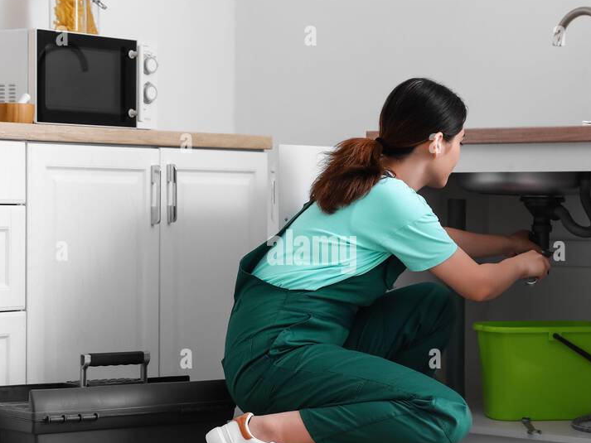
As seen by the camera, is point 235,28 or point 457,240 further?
point 235,28

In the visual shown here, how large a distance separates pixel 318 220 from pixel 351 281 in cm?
15

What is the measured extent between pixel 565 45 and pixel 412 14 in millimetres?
572

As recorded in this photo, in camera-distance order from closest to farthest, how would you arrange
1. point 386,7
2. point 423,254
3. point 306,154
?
1. point 423,254
2. point 306,154
3. point 386,7

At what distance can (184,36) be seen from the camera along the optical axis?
437 centimetres

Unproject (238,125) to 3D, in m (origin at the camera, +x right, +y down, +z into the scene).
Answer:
(-0.20, -0.33, 4.53)

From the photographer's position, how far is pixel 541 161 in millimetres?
3018

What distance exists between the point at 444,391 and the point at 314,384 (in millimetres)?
274

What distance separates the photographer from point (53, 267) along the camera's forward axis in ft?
10.1

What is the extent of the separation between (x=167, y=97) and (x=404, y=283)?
3.94ft

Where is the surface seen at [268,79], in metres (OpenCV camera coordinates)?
(-0.09, -0.48, 4.46)

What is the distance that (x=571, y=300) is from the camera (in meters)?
3.60

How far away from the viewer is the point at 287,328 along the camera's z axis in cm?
279

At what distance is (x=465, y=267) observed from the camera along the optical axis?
2.76 metres

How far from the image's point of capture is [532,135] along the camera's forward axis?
3004 millimetres

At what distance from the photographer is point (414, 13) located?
4122 millimetres

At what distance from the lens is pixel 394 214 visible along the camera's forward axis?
8.94ft

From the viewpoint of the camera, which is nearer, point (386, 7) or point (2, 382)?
point (2, 382)

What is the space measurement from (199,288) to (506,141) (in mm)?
891

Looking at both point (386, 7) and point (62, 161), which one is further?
point (386, 7)

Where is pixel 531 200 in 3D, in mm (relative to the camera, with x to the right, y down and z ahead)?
(594, -52, 3268)

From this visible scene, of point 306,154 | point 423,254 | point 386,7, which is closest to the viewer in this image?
point 423,254

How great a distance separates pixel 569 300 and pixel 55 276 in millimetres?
1429
